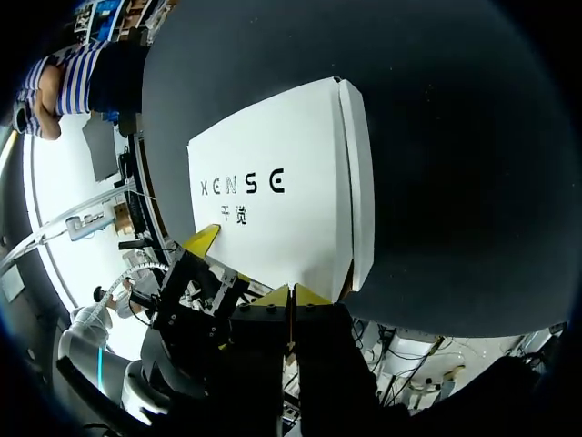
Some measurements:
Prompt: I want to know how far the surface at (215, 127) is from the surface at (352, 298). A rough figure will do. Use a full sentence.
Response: The actual distance between the surface at (215, 127) and the surface at (352, 298) is close to 0.21 metres.

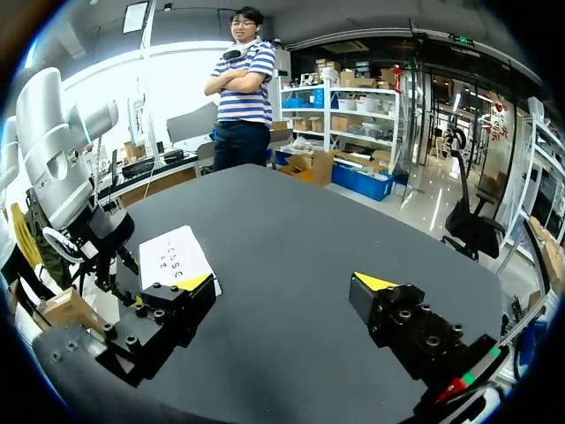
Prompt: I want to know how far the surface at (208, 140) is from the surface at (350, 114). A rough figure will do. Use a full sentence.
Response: The actual distance between the surface at (208, 140) and the surface at (350, 114) is close to 2.23 metres.

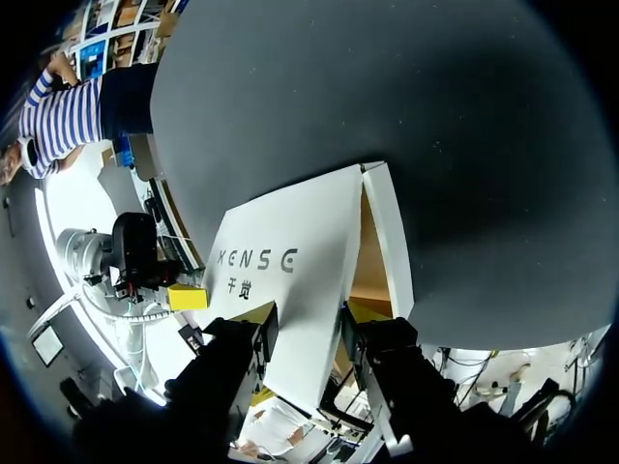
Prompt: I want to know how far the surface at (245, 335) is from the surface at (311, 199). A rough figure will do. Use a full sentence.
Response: The actual distance between the surface at (245, 335) and the surface at (311, 199) is close to 0.10 metres.

